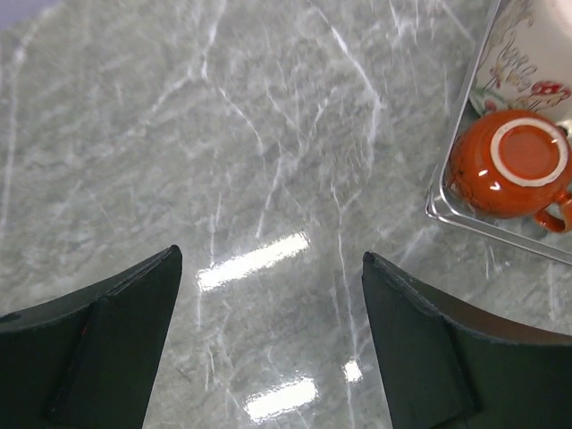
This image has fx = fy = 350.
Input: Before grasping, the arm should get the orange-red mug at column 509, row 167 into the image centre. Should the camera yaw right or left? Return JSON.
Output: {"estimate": "right"}
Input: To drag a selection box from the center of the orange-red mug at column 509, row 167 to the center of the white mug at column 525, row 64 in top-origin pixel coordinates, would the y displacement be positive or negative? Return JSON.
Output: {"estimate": "negative"}
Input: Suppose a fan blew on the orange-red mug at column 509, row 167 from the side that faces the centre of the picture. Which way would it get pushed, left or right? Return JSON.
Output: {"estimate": "right"}
